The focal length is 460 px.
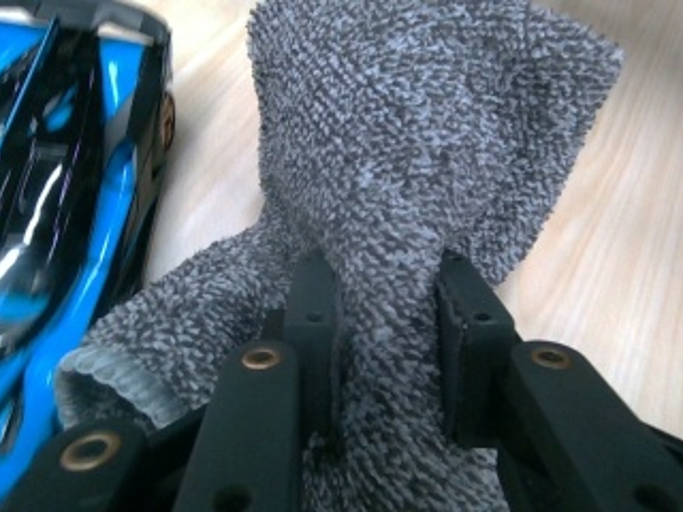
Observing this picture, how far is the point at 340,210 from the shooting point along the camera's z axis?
9.2cm

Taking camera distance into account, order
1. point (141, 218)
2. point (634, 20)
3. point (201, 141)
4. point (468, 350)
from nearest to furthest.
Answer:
point (468, 350), point (141, 218), point (201, 141), point (634, 20)

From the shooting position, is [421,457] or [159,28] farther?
[159,28]

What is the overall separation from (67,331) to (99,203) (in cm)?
3.6

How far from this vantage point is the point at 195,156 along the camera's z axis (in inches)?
6.63

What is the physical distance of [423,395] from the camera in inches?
3.29

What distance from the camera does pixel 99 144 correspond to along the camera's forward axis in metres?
0.132

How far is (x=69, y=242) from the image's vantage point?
12.0 centimetres

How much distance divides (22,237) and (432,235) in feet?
0.331

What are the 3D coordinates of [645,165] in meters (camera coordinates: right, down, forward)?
(0.138, -0.041, 0.211)

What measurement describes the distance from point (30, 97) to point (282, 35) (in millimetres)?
83

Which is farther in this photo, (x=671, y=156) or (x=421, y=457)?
(x=671, y=156)

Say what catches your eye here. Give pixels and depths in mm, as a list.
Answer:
- unlabelled blue toy car (1, 201): 114 mm

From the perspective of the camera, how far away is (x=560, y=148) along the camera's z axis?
107 mm

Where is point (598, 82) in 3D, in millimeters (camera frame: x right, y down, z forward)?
(56, -38, 101)

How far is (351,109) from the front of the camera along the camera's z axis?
0.094 m

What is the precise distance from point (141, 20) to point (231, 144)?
0.049m

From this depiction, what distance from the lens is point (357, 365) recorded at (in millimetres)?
84
